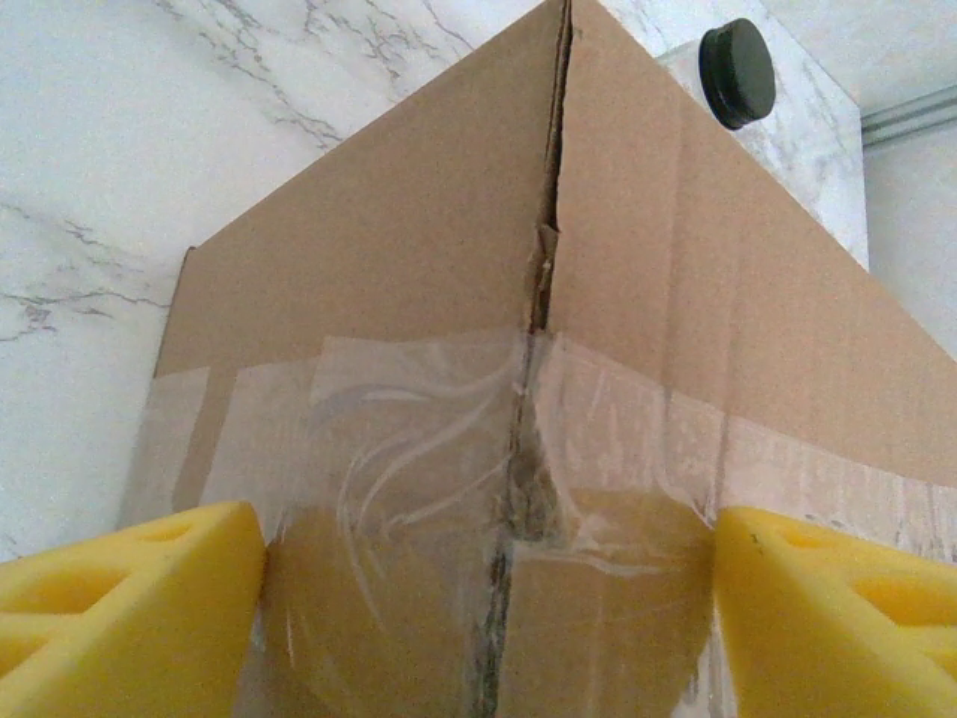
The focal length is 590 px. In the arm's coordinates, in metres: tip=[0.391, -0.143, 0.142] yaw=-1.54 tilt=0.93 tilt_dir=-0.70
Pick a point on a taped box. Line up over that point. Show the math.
Taped box: pixel (533, 329)
Going straight down, the gripper lands at: (482, 538)
Gap right in the picture ≈ -0.013 m (measured in the arm's xy plane; from this camera angle, the point appears right of the landing spot)
Gap up in the picture ≈ 0.030 m
Picture right, in the arm's axes = (cos(yaw), sin(yaw)) = (cos(-1.54), sin(-1.54)) = (0.031, -1.000)
Picture up, in the arm's axes = (-sin(yaw), cos(yaw)) = (1.000, 0.031)
Move = gap right × picture right + gap up × picture up = -0.013 × (0.031, -1.000) + 0.030 × (1.000, 0.031) = (0.030, 0.014) m
Goal = tip + move = (0.391, -0.143) + (0.030, 0.014) = (0.421, -0.129) m
Distance to move = √(0.030² + 0.014²) = 0.033 m
Lined up already (within 0.02 m)? 0.033 ≥ 0.02, so no
